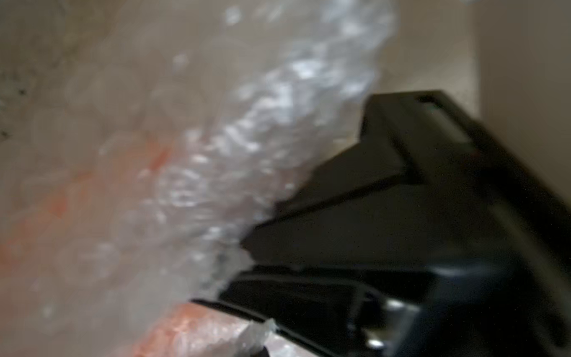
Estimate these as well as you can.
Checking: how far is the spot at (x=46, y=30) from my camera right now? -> 6 cm
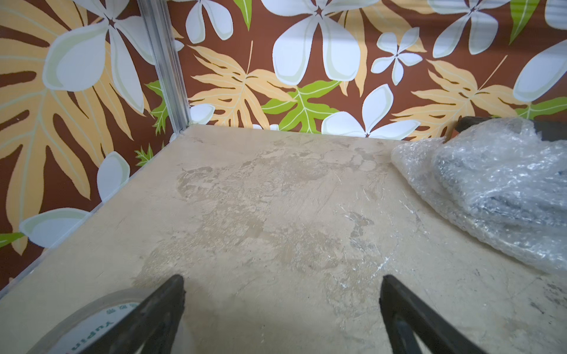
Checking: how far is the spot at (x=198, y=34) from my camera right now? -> 41 cm
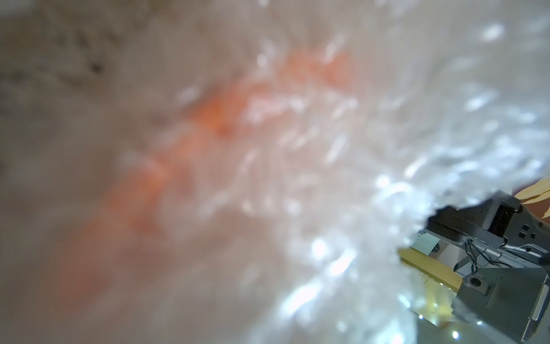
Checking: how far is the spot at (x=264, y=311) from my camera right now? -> 4 cm
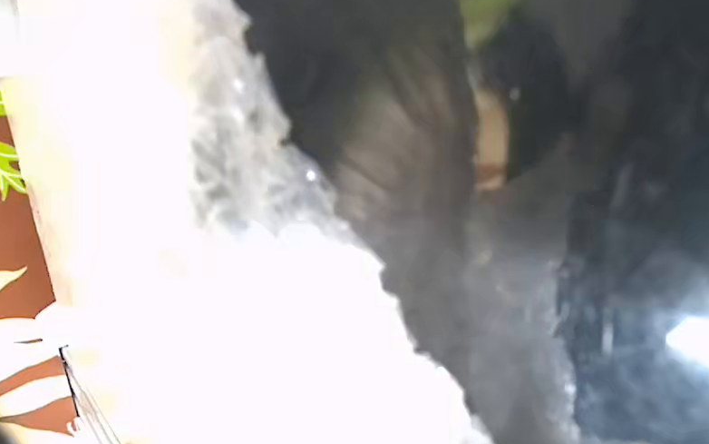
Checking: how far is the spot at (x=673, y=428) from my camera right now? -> 6 cm
